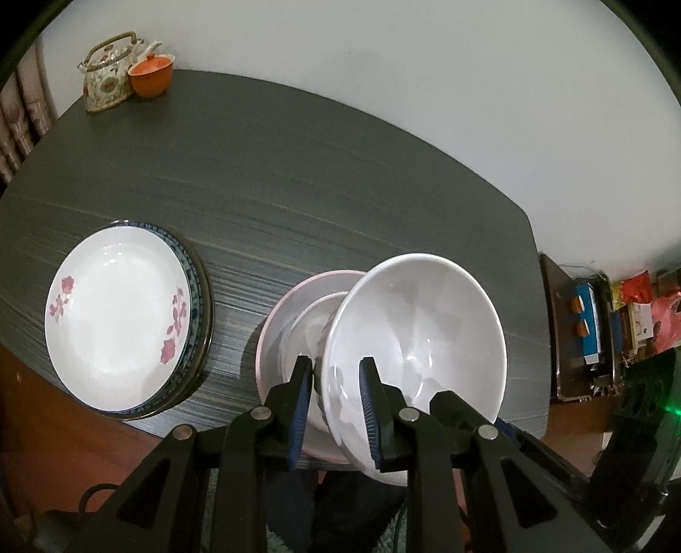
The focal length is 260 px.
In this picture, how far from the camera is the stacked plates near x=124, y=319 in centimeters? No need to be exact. Approximately 17 cm
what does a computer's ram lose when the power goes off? the data stored in it
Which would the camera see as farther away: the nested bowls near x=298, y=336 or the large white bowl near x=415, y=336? The nested bowls
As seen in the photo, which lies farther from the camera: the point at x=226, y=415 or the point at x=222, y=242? The point at x=222, y=242
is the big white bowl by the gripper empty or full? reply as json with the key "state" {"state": "empty"}
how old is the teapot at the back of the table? can't tell from the photo
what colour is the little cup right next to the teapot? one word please orange
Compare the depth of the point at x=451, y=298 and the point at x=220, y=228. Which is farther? The point at x=220, y=228
